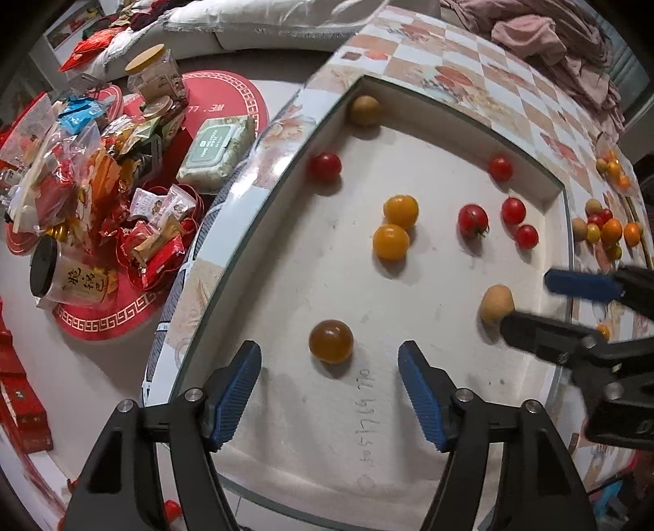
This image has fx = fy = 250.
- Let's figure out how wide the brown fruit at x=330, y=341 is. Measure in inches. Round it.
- It measures about 1 inch.
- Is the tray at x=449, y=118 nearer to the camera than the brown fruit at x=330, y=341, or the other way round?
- Closer: the brown fruit
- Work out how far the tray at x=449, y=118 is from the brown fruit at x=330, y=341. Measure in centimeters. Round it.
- It's about 19 centimeters.
